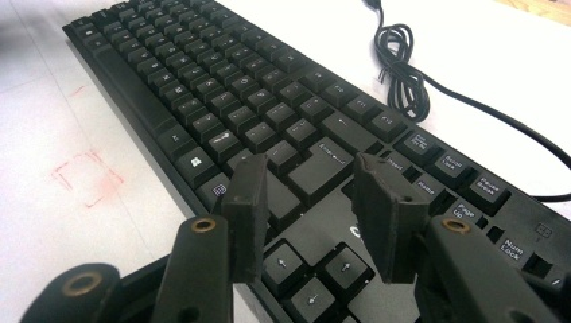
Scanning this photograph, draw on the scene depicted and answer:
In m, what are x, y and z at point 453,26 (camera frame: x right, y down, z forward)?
(0.160, -0.128, 0.276)

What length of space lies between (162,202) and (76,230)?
1.81 inches

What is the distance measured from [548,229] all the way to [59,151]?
0.905 ft

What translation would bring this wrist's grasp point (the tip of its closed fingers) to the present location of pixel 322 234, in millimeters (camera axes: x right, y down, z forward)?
(8, 27, 22)

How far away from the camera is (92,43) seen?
23.9 cm

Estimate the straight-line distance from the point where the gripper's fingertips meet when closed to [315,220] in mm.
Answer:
34

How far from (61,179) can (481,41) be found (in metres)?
0.345

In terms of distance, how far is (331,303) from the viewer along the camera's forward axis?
4.50 inches

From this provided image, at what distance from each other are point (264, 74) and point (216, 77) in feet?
0.115

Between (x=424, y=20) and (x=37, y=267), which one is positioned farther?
(x=424, y=20)

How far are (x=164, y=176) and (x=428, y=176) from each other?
0.147 m

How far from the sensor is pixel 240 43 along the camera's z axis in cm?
22.4

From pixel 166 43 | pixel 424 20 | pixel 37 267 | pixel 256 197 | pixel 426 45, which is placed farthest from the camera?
pixel 424 20

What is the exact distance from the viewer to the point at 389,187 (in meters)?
0.078

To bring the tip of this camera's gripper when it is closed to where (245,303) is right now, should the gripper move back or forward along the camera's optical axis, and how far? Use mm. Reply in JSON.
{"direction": "forward", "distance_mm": 20}

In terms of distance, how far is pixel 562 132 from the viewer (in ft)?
0.625

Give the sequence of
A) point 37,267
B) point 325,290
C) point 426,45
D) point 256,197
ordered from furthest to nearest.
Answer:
point 426,45
point 37,267
point 325,290
point 256,197

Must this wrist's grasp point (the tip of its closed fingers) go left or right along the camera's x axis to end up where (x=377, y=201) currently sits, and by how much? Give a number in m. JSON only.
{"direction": "right", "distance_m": 0.017}

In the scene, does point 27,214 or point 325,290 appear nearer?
point 325,290

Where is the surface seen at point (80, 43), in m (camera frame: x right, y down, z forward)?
(-0.174, -0.100, 0.247)

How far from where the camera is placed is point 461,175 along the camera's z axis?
14.5cm

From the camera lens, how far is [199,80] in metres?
0.201

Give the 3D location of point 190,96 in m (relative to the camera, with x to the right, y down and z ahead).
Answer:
(-0.062, -0.042, 0.192)

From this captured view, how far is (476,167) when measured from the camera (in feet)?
0.488

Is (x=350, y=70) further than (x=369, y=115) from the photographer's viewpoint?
Yes

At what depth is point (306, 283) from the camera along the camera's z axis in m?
0.120

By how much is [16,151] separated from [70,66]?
9.5cm
